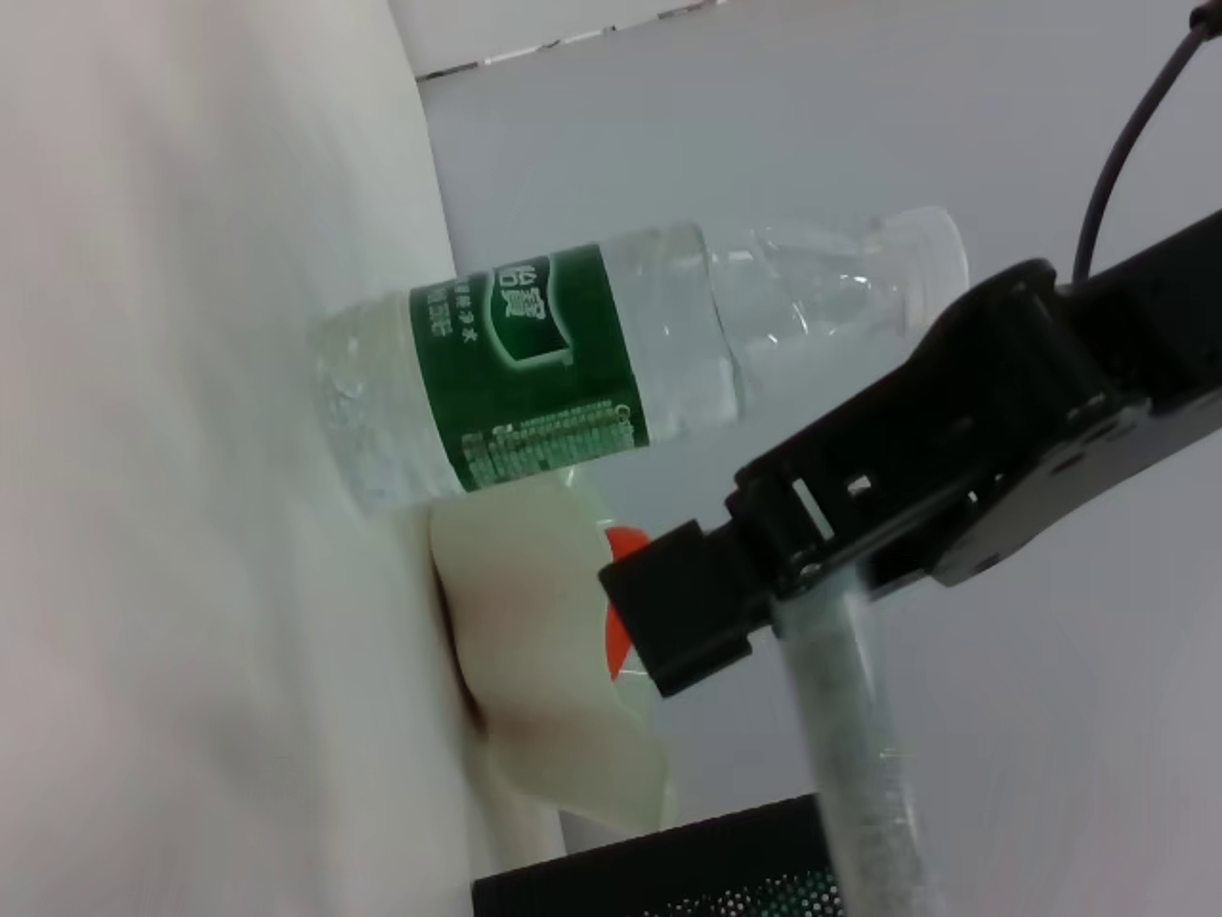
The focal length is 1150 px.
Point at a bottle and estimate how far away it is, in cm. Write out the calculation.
Pixel: (631, 342)
Opposite edges: (324, 419), (964, 257)
Apparent span = √((964 − 324)² + (419 − 257)²) = 660 px
Physical span ≈ 17.6 cm
Depth = focal length × physical span ÷ apparent span = 1150 × 17.6 ÷ 660 = 30.7 cm
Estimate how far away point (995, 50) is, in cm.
79.7
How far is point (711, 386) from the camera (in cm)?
31.3
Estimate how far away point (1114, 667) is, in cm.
59.7
